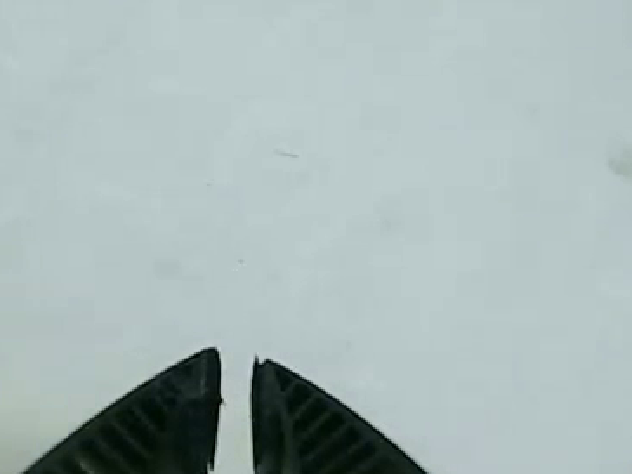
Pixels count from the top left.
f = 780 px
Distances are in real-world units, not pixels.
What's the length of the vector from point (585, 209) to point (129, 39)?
0.147 meters.
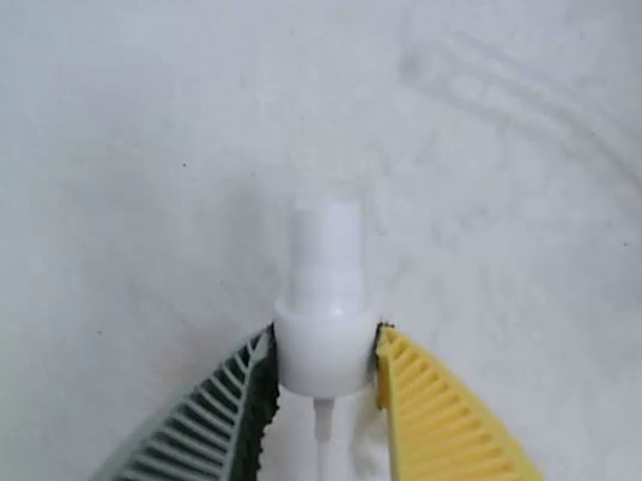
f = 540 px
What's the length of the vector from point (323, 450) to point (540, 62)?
0.146 meters.
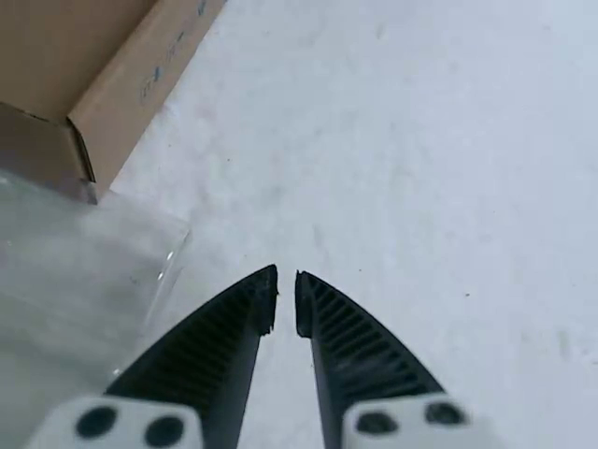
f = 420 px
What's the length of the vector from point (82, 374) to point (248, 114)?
0.147 meters.
